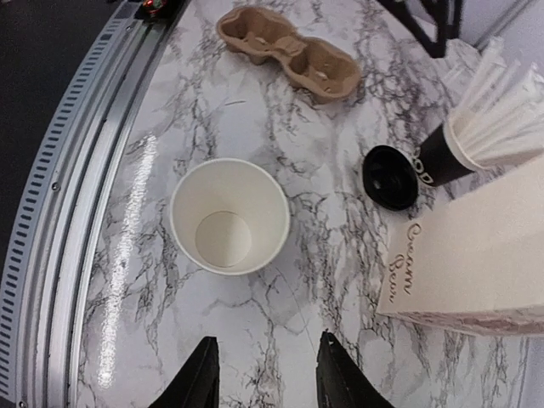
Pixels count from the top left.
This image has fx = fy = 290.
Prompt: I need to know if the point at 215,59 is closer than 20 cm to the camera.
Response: No

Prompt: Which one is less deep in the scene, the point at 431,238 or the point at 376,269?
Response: point at 431,238

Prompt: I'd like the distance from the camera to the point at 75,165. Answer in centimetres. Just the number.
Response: 30.5

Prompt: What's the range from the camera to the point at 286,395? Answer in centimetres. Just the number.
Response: 27.2

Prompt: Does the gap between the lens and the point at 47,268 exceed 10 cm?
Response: Yes

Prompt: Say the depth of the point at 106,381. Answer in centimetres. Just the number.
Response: 24.1

